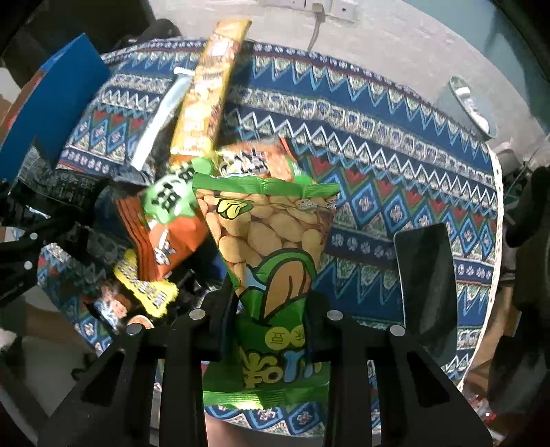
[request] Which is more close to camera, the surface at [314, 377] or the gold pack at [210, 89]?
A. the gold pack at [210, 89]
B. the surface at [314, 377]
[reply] B
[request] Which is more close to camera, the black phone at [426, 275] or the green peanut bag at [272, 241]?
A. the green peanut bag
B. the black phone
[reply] A
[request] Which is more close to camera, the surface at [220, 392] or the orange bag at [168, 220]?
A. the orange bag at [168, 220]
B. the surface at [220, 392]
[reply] B
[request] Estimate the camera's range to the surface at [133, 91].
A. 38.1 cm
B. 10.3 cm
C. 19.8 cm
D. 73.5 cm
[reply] C
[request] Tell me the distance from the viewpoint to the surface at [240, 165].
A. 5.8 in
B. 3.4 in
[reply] A
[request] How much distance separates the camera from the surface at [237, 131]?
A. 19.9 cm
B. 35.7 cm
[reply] A
